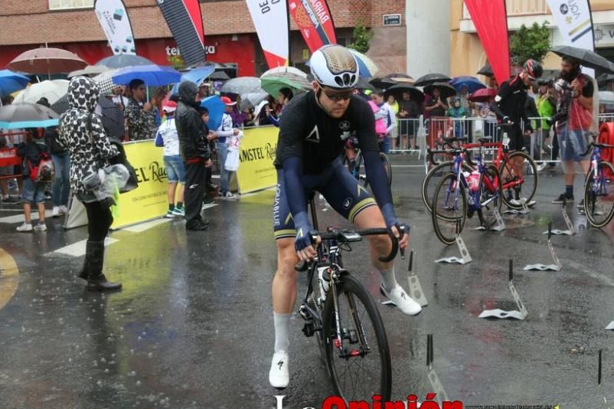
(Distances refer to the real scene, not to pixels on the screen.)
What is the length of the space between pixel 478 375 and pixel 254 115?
15.0 metres

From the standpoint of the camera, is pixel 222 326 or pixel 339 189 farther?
pixel 222 326

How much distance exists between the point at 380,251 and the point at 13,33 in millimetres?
42041

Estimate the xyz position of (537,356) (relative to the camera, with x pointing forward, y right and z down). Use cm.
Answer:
(588, 157, 104)

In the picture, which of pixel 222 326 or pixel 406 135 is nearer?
pixel 222 326

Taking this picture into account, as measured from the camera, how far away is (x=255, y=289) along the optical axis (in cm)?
829

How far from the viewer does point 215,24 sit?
131ft

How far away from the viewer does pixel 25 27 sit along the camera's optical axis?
1708 inches

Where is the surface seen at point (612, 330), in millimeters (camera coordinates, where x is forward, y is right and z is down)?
(6491, 2307, 952)

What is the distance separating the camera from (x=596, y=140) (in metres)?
12.8

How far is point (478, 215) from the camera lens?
11.4 metres

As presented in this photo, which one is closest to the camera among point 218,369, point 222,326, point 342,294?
point 342,294

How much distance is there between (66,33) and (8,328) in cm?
3776

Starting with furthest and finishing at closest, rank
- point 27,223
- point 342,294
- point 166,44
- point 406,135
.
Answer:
1. point 166,44
2. point 406,135
3. point 27,223
4. point 342,294

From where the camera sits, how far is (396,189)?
1631 cm

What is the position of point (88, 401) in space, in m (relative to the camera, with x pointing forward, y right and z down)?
(5.33, -1.34, 1.21)

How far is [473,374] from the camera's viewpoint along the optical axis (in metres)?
5.54

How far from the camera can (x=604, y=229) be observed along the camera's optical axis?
10.9 metres

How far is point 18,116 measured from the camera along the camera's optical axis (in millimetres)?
12472

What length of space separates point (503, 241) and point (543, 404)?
218 inches

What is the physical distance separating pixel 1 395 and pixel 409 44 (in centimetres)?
3327

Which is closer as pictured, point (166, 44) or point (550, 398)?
point (550, 398)

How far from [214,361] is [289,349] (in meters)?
0.55
